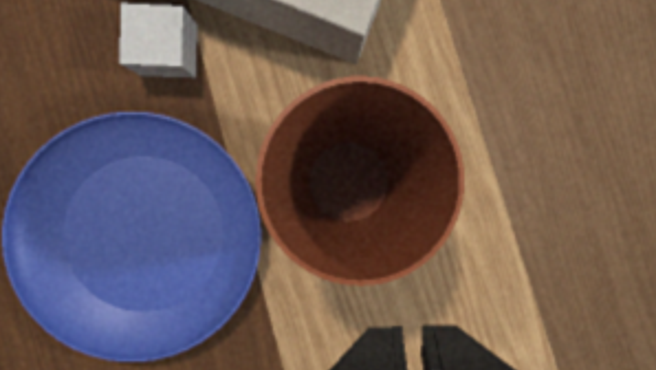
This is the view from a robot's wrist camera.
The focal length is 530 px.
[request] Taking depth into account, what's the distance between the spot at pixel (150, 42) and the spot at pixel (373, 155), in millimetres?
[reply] 140 mm.
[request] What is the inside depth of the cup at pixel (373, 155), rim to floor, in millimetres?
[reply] 119 mm.
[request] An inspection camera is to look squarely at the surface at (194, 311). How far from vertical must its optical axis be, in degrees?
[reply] 28°.
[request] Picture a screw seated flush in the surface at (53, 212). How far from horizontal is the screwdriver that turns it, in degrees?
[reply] 65°.
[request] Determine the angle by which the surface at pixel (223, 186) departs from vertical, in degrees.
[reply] 62°.
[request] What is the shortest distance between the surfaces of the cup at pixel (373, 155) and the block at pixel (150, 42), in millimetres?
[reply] 80 mm.
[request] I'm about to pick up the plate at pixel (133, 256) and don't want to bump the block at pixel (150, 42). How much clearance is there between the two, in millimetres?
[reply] 24 mm.
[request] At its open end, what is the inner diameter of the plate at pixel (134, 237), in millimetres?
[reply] 139 mm.
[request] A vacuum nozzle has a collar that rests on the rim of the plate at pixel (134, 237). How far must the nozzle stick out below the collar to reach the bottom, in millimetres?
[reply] 17 mm.
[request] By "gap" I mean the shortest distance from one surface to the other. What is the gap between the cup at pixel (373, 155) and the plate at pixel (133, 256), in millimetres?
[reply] 26 mm.
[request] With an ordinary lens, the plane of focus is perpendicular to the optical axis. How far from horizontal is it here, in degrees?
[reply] 0°.
